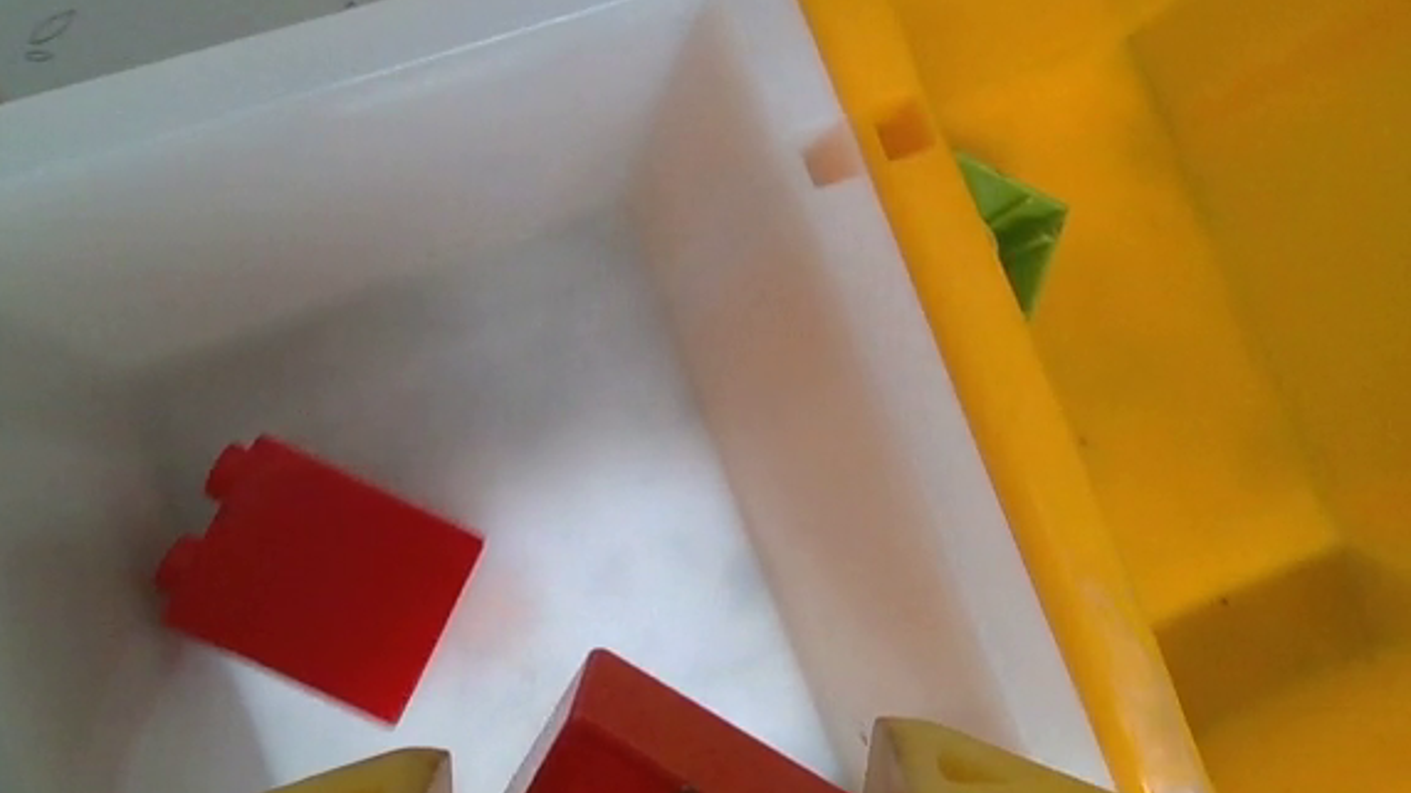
### If the yellow bin at column 1155, row 23 were pushed sideways toward the image's nearest edge, would it go right or left?
right

### Which edge of the photo, left or right, is the red lego at column 320, row 579 nearer to?
left

